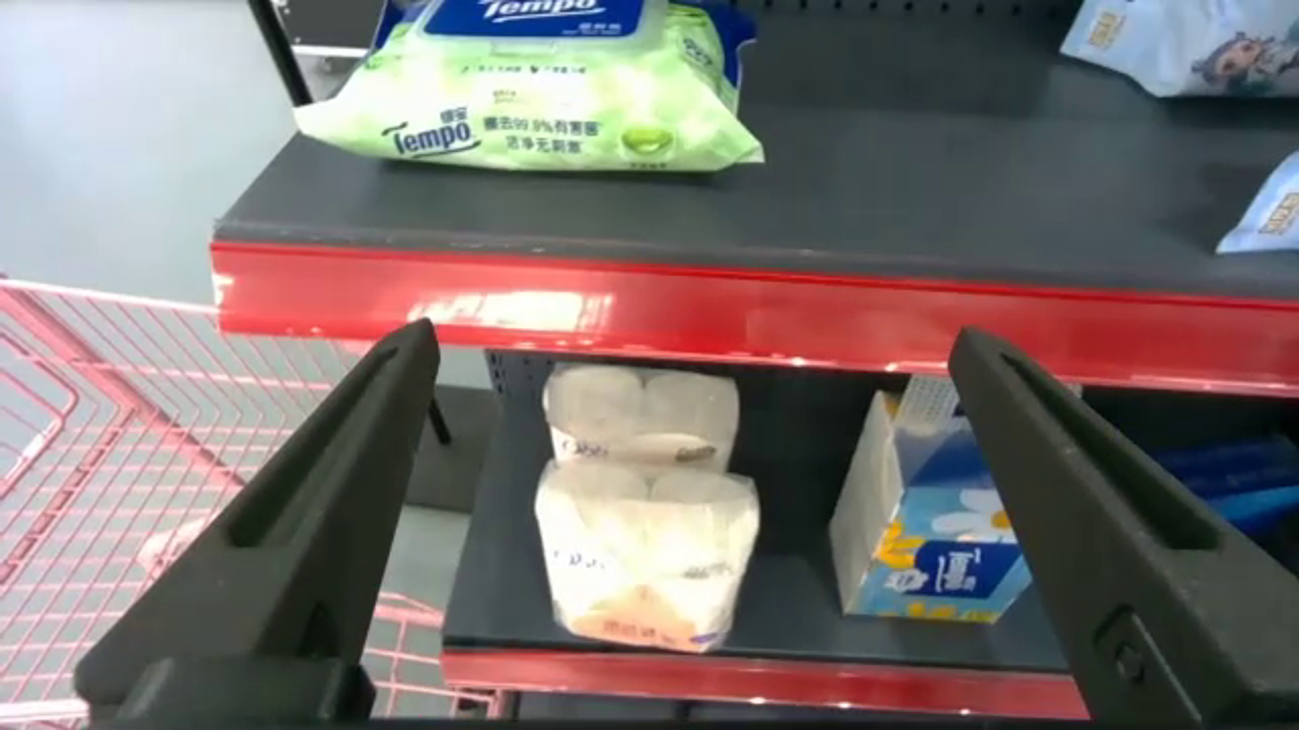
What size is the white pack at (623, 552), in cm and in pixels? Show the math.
Actual span ≈ 14.7 cm
Endpoints: (543, 543), (745, 566)
Span in the image = √((745 - 543)² + (566 - 543)²) = 203 px
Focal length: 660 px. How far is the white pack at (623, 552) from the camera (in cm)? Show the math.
Depth = focal length × actual span / span in the image = 660 × 14.7 / 203 = 47.8 cm
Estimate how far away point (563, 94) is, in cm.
27.3
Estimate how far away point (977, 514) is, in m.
0.469
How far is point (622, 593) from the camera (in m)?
0.492
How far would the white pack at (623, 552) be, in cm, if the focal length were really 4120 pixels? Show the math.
Depth = focal length × actual span / span in the image = 4120 × 14.7 / 203 = 298.3 cm
